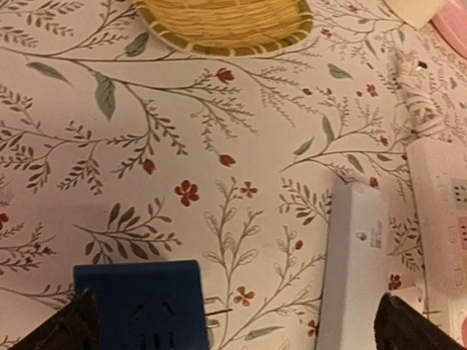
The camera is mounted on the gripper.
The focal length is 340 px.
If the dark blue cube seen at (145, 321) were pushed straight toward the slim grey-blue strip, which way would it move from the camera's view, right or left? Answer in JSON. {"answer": "right"}
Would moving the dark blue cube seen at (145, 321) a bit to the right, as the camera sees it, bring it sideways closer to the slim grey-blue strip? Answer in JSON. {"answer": "yes"}
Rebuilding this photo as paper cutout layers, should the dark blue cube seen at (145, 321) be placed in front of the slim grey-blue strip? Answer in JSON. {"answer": "yes"}
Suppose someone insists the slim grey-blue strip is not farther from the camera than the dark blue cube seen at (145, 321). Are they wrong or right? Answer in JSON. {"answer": "wrong"}
